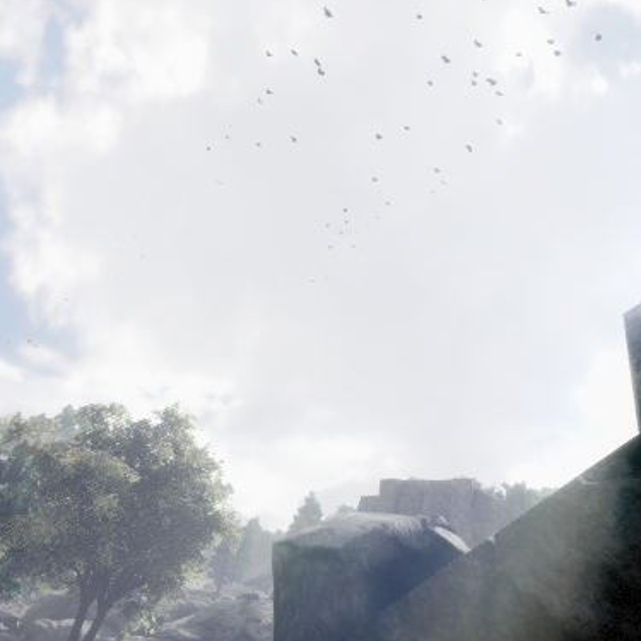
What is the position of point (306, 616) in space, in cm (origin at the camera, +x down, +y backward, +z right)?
(86, -164, -3)

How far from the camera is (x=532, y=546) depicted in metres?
1.36

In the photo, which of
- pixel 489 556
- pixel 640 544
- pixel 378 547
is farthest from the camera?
pixel 378 547

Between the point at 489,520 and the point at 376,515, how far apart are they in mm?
32823

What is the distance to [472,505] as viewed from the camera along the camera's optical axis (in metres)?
32.1

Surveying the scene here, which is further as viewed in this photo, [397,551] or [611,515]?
[397,551]

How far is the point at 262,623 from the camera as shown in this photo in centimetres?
3257

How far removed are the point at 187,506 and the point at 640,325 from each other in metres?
30.0

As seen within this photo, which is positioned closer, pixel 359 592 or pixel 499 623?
pixel 499 623

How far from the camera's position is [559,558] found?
1314mm

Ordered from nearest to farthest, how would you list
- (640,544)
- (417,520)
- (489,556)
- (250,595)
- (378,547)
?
(640,544) → (489,556) → (378,547) → (417,520) → (250,595)

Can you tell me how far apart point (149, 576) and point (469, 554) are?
32303 mm

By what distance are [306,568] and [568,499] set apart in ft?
2.68

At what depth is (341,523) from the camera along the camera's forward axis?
6.09 feet

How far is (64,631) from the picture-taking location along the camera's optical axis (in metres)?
39.2

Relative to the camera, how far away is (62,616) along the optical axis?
163ft

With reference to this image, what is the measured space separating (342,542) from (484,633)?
52 centimetres

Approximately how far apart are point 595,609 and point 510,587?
0.20 metres

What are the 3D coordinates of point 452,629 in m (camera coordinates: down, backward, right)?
(0.78, -1.36, 0.34)

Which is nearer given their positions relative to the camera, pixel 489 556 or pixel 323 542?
pixel 489 556

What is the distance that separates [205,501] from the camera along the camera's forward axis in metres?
29.5

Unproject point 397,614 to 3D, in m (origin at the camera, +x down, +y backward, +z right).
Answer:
(0.77, -1.45, 0.21)

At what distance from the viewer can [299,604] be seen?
5.50 ft
